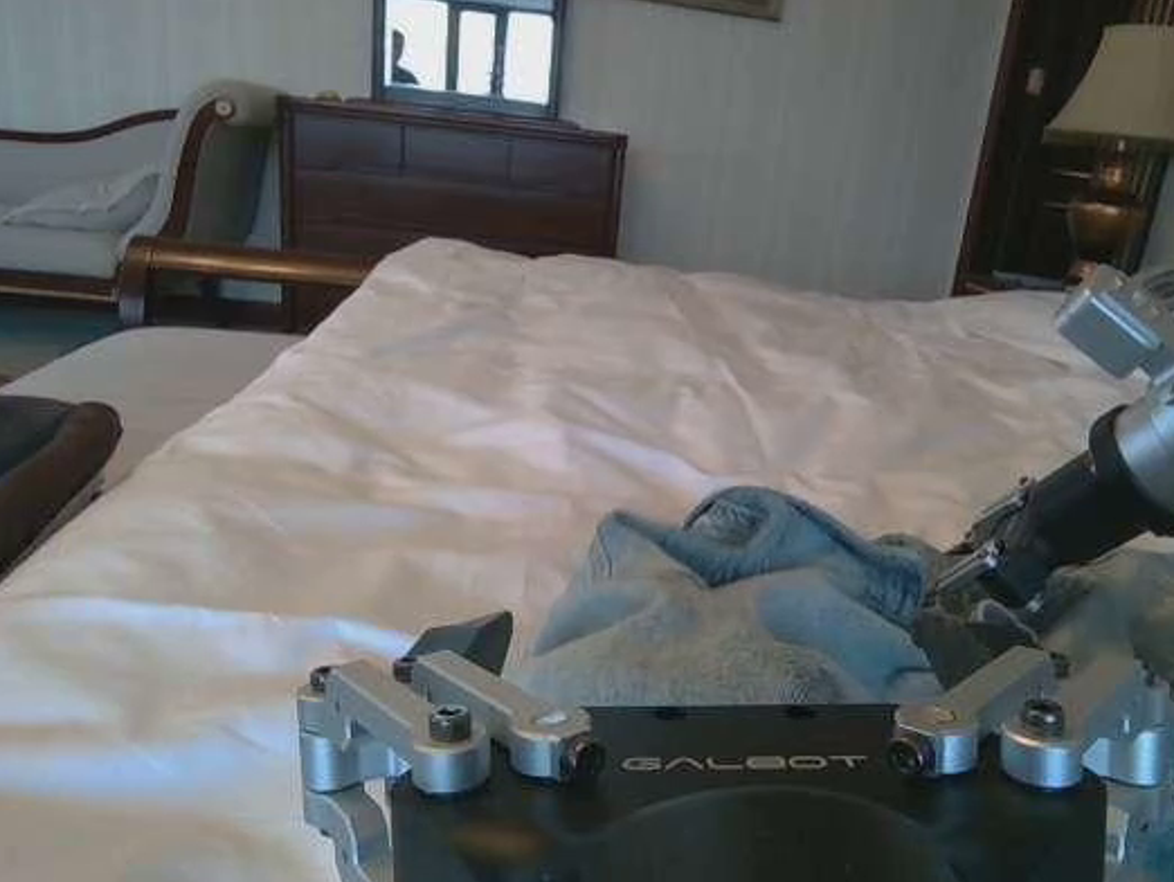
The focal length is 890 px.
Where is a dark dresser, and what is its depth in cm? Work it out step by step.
Location: (378, 178)
Endpoints: (282, 174), (619, 202)
Apparent span = sqrt((619 - 282)^2 + (202 - 174)^2) = 338 px
True span: about 112.2 cm
Distance = focal length * true span / apparent span = 890 * 112.2 / 338 = 295.4 cm
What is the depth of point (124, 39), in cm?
312.7
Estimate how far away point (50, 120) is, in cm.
316.6
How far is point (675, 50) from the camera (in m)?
3.448
